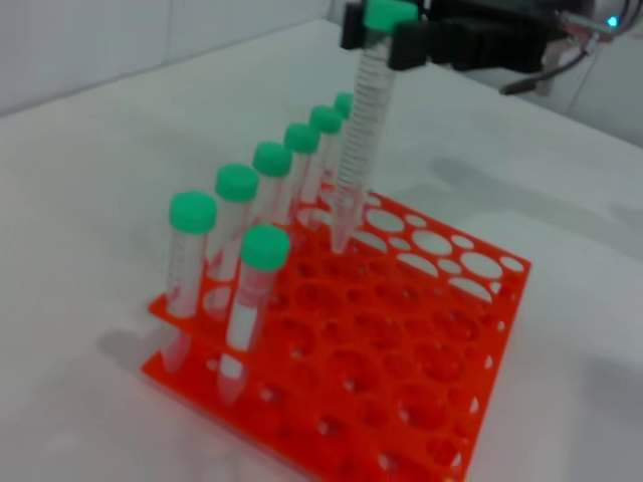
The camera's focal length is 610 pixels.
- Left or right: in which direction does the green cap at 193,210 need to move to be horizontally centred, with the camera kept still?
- Right
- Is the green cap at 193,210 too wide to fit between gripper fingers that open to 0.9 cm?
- Yes
